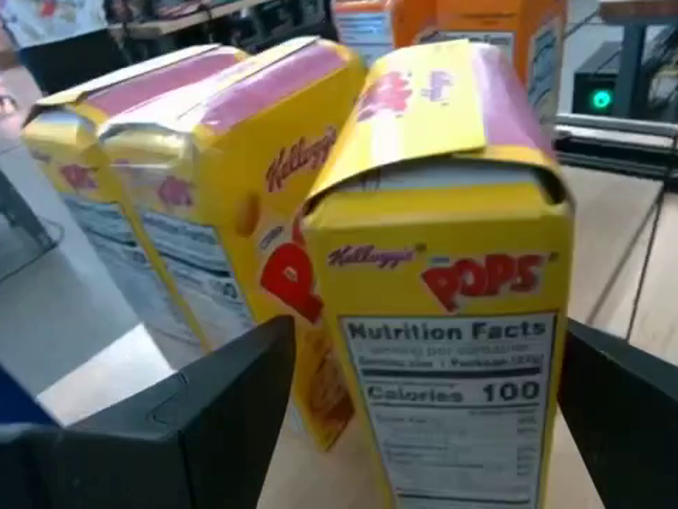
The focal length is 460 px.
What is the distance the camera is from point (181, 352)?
0.194 m

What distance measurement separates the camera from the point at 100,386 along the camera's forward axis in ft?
0.741

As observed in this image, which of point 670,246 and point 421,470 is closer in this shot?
point 421,470

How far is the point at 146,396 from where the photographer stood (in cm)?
6.9

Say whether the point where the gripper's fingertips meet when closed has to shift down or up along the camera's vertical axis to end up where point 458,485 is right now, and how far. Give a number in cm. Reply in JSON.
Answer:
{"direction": "down", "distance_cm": 3.6}

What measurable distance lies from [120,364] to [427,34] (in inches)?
9.15

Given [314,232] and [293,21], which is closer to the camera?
[314,232]

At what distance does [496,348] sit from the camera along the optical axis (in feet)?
0.248

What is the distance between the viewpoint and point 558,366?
7.7 cm

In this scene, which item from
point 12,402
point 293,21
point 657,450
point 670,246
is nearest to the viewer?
point 657,450

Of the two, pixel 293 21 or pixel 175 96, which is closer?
pixel 175 96

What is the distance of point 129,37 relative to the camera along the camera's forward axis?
126.24 inches

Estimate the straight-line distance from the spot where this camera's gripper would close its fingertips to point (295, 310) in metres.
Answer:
0.048

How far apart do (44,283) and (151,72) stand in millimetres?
2624

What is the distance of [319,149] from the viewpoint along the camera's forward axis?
138mm

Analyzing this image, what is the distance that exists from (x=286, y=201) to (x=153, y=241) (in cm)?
4.3

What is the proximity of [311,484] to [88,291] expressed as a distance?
2.362 metres

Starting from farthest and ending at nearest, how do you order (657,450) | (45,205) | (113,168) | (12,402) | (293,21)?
(293,21) → (45,205) → (113,168) → (12,402) → (657,450)

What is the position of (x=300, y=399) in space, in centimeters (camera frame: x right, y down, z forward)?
(-1.2, 4.7, 15.1)

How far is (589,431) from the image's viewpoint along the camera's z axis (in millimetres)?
83

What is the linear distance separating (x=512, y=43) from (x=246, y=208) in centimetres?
15.1

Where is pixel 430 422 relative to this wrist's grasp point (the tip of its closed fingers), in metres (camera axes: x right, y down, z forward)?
(-0.002, 0.015, -0.015)

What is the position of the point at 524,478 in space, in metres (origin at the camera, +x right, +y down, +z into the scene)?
(0.042, 0.051, 0.100)

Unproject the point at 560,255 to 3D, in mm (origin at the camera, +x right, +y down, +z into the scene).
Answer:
(32, 0, 62)

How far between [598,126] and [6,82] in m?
4.568

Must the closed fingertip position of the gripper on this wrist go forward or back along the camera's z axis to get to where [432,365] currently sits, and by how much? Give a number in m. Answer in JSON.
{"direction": "back", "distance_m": 0.026}

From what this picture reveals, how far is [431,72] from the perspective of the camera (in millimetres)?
94
